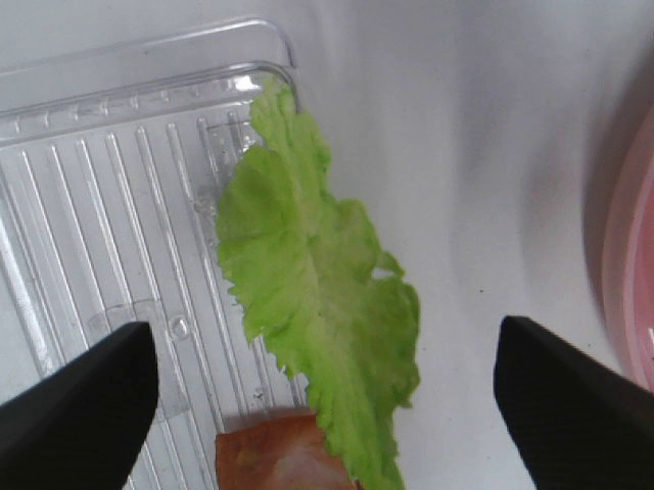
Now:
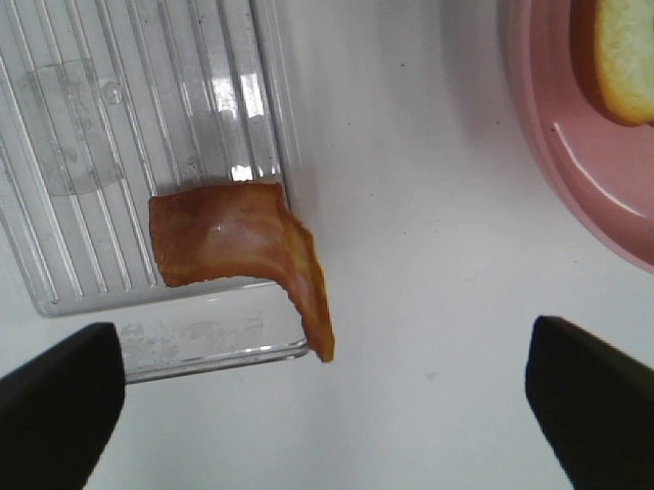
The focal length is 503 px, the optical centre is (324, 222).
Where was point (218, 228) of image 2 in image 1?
[285, 460]
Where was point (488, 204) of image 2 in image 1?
hidden
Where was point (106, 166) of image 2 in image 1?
[172, 398]
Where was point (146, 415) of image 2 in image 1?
out of view
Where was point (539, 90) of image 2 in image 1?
[633, 326]
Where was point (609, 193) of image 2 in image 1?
out of view
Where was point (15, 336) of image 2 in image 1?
out of view
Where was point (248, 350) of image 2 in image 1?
out of view
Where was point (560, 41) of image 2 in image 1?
out of view
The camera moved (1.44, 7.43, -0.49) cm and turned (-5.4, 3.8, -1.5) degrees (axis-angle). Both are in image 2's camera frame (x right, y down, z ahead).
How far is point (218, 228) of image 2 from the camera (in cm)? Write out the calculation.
In image 1: (285, 460)
Lens distortion: small
Without the rotation = (285, 460) rotated by (5.4, -3.8, 1.5) degrees = (248, 404)
Disparity in y = 404 - 228 = 176 px
Pixels from centre = 404 - 222 = 182 px
Depth = (focal length * move down - pixels from centre * move ahead) / disparity = (503 * 7.43 - 182 * (-0.49)) / 176 = (3737.29 - (-89.18)) / 176 = 3826.47 / 176 = 21.7 cm
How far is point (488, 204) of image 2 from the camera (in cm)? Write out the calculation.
In image 1: hidden, so can't triangulate
Depth ~ 22.6 cm
